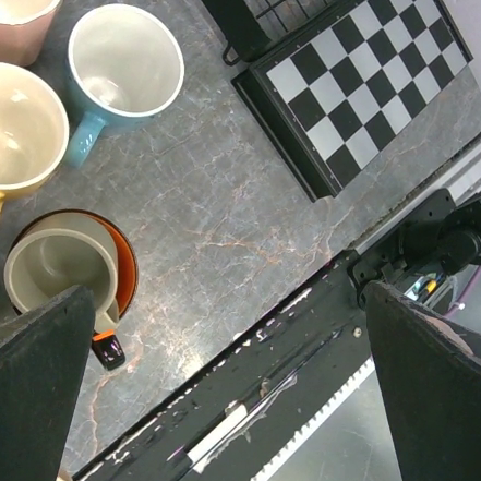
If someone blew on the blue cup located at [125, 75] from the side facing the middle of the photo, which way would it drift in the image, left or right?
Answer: Left.
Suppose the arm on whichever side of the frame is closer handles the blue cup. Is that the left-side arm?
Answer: Yes.
